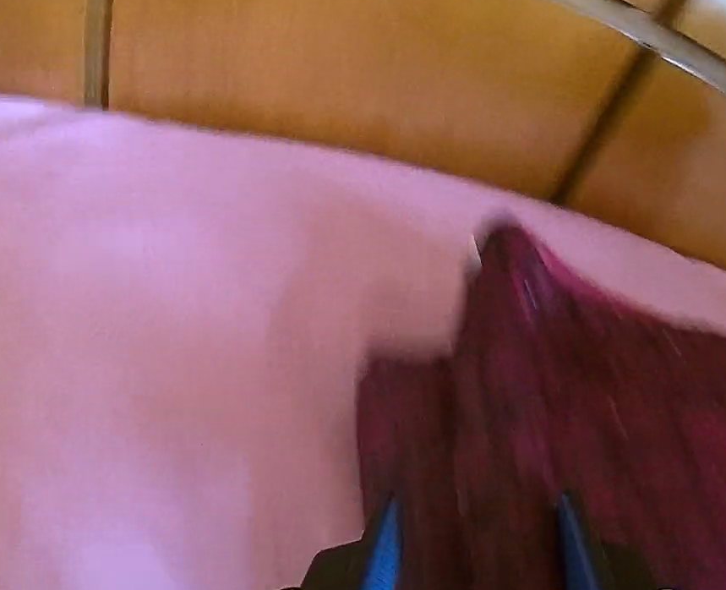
Prompt: What is the depth value of pixel (76, 478) (m)? Roughly is fine. Tell me briefly.
Response: Looks like 0.17 m.

Prompt: For this image, determine the depth of the pink sheet at pixel (57, 363). In m, please. Roughly is fine. Tell me briefly.
Response: Close to 0.20 m.

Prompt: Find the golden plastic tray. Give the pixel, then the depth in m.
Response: I can't answer that: there isn't a golden plastic tray in the photo.

